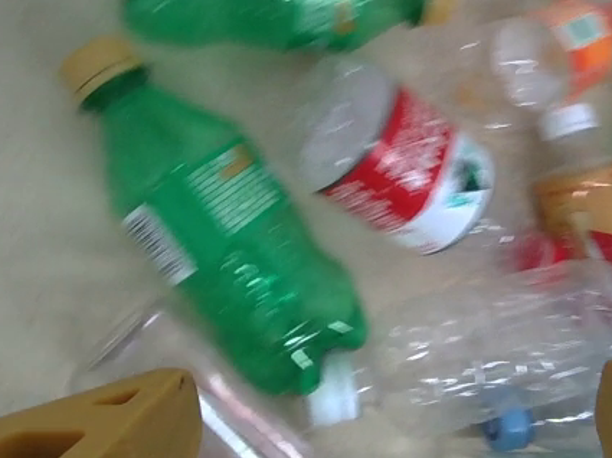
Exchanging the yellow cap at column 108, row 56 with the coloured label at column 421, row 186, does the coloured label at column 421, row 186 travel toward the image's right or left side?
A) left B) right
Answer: A
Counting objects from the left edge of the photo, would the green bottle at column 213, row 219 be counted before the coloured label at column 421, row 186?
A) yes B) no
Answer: A
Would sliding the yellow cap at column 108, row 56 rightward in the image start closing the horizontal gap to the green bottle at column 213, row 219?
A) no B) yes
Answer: B
